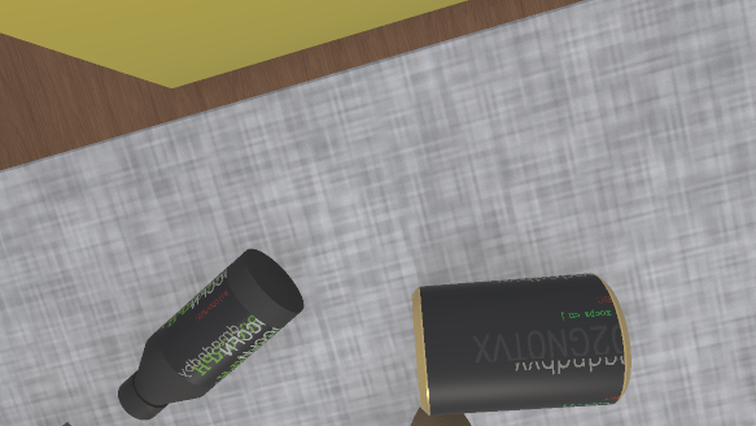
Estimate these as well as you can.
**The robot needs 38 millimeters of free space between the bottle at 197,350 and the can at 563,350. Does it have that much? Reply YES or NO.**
YES.

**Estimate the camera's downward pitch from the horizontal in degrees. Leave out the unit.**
83

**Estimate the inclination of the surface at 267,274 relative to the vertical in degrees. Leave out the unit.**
0

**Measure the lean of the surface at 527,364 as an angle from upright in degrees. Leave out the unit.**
87

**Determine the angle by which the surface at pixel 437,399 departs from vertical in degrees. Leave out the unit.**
65

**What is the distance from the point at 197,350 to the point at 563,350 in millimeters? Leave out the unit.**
203

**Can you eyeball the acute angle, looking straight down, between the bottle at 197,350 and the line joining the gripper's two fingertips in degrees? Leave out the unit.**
41

